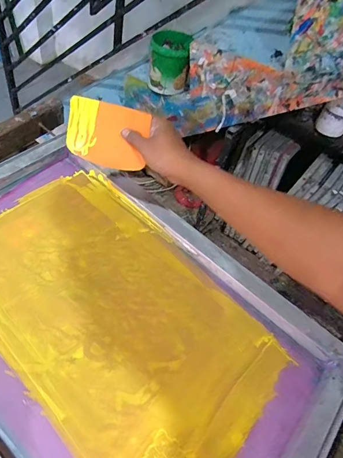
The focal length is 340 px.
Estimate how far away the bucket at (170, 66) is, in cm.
124.5
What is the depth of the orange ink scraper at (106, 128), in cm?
54.1
